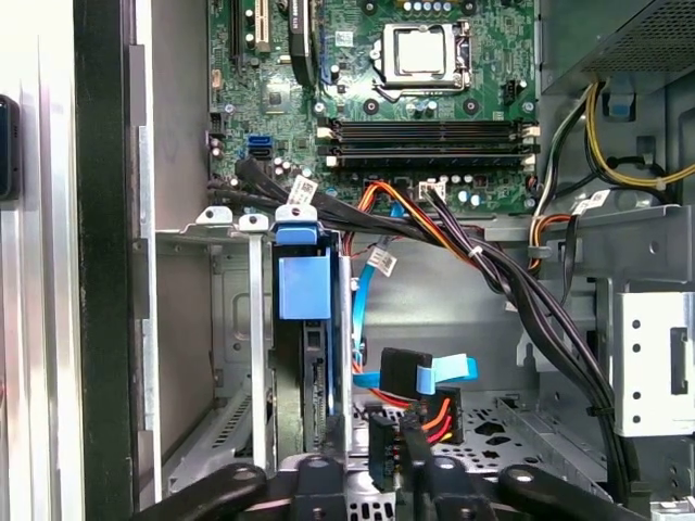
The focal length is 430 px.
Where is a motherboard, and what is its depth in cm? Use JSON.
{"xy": [345, 94], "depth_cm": 32.1}
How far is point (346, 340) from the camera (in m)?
0.194
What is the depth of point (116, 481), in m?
0.164
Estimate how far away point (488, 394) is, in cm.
34.2
